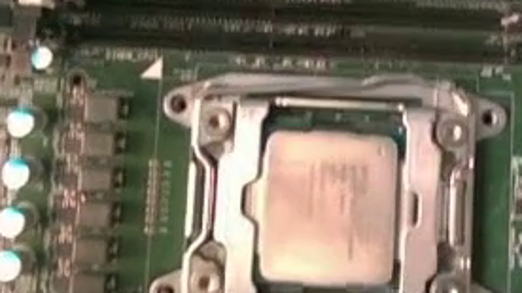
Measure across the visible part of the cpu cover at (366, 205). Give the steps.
Physical size ≈ 8.4 cm
Edge pixels: (188, 201), (474, 209)
Size in pixels = √((474 − 188)² + (209 − 201)²) = 286 px
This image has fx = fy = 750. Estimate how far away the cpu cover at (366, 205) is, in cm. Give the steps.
Depth = focal length × physical size ÷ size in pixels = 750 × 8.4 ÷ 286 = 22.0 cm
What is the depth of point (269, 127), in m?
0.223
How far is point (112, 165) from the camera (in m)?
0.222
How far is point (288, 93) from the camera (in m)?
0.226
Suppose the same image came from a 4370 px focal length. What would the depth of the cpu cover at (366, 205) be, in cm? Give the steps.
Depth = focal length × physical size ÷ size in pixels = 4370 × 8.4 ÷ 286 = 128.3 cm
